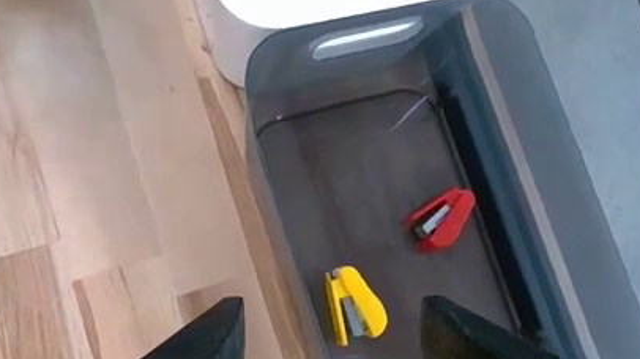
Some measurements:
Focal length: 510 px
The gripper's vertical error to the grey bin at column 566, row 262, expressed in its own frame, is 0.053 meters down.
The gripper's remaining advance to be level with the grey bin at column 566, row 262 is 0.145 meters.
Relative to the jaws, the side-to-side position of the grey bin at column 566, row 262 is 0.132 meters right.
